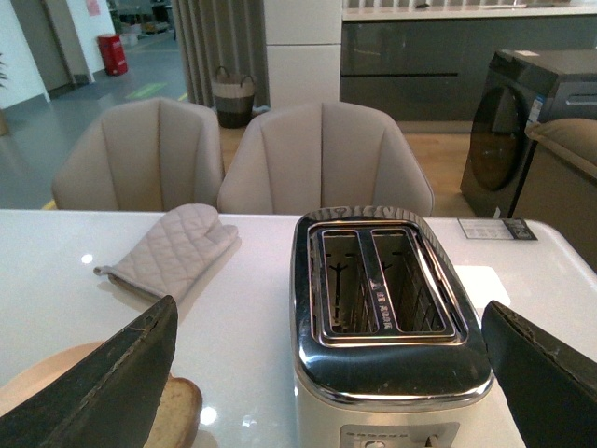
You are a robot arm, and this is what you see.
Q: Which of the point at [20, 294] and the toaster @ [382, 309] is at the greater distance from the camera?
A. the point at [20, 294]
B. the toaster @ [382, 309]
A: A
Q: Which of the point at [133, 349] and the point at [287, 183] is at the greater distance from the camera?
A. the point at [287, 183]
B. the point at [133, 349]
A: A
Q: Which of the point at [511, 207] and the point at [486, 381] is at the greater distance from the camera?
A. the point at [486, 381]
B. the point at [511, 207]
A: B
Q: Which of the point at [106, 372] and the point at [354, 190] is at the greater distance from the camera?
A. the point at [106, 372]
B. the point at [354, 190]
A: B
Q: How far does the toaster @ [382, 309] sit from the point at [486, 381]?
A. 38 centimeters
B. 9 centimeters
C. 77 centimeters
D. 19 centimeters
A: B
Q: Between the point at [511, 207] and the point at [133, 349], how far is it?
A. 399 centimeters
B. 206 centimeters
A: B
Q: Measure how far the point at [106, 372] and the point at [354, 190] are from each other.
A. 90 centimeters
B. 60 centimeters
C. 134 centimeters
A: A
